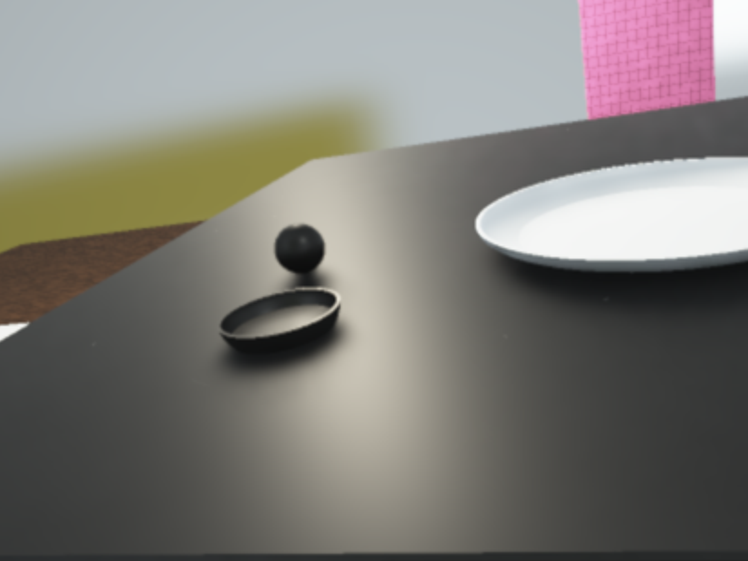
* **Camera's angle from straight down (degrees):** 72
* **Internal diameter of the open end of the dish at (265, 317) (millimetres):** 73
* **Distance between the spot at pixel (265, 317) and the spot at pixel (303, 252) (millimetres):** 83
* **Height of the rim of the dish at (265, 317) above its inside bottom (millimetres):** 10
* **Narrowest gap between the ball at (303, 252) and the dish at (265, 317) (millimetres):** 60
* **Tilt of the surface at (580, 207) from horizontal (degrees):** 2
